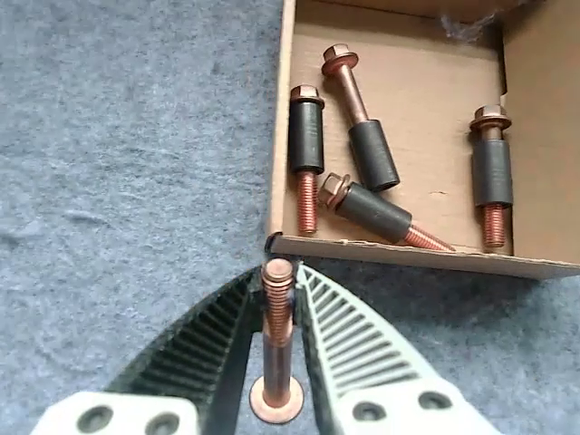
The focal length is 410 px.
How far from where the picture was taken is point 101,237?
19.6 cm

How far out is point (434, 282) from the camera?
210mm

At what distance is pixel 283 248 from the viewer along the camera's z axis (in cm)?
18.5

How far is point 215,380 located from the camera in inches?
3.39

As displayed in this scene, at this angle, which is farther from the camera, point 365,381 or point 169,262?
point 169,262

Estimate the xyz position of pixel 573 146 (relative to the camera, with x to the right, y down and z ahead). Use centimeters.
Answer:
(13.3, -3.3, 19.2)

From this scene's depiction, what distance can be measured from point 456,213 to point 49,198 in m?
0.205

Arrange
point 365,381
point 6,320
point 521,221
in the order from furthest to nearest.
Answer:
point 521,221 → point 6,320 → point 365,381

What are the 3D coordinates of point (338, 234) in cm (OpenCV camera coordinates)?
(2.5, 0.9, 20.7)

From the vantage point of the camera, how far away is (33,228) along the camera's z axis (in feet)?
0.638

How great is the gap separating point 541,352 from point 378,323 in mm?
155

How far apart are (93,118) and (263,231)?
4.09 inches

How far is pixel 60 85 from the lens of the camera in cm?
21.1

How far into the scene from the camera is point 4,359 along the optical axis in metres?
0.181

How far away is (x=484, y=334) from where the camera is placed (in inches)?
8.12

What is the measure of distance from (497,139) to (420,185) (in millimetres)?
46

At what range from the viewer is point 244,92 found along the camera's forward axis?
0.728ft

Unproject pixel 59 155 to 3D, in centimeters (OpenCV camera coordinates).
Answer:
(-11.4, -3.1, 20.3)

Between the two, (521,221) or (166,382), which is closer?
(166,382)

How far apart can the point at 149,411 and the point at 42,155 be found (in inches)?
6.87

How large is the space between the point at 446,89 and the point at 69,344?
0.765 feet

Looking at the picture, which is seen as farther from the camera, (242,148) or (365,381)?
(242,148)

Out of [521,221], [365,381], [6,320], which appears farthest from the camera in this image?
[521,221]
